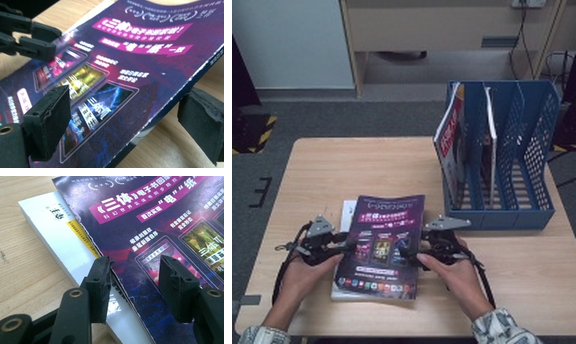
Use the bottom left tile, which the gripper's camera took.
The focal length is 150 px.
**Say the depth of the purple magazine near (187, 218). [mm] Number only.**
141

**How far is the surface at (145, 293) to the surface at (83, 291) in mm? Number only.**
42

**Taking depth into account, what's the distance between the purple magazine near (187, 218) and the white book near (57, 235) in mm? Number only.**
117

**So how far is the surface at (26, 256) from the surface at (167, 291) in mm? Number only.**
125

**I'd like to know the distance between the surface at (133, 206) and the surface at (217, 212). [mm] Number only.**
83

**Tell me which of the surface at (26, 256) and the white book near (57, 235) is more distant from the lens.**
surface at (26, 256)

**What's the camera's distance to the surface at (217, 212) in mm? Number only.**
144

